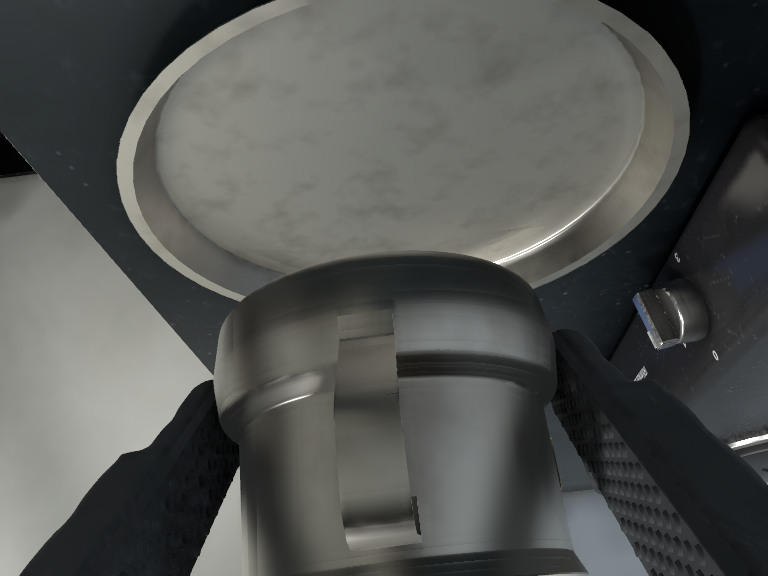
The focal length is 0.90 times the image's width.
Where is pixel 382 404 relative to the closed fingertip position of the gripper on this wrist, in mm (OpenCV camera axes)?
(-2, -11, -84)

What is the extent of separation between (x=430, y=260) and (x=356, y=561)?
6.6 centimetres

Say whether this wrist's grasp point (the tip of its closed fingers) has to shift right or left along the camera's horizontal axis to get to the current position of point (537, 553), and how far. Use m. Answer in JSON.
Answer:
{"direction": "right", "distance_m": 0.029}

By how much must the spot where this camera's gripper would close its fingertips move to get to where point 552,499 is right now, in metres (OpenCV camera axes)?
(0.035, 0.016, -0.051)

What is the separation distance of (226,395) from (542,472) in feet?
0.248

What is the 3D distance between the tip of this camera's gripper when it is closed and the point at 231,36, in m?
0.117

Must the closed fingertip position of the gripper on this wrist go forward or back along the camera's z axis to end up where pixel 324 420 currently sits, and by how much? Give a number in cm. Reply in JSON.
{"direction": "back", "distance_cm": 5.8}

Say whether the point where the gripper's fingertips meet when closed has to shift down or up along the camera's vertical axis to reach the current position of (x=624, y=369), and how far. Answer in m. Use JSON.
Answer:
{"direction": "down", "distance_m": 0.026}

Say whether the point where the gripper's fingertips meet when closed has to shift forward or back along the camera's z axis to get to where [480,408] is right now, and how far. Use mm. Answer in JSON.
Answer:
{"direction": "back", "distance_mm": 55}

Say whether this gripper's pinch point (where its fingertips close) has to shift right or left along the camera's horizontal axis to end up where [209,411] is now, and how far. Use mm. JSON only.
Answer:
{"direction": "left", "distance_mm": 48}

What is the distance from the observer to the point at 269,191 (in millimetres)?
310

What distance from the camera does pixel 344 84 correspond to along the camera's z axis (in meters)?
0.256

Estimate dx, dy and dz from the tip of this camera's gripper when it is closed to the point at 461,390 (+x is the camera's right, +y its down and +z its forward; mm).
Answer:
(15, -9, -55)

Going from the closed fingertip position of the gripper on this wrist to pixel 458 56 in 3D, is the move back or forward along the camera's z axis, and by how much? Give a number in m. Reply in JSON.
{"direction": "forward", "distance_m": 0.043}

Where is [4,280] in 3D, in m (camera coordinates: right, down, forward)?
(-0.703, -0.014, 1.287)

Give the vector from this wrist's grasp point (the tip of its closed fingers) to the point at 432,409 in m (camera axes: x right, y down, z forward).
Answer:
(0.008, -0.005, -0.059)

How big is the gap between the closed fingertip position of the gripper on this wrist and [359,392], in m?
0.082

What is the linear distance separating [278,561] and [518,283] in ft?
0.275

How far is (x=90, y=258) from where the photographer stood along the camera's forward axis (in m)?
1.293

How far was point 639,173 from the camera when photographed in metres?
0.307
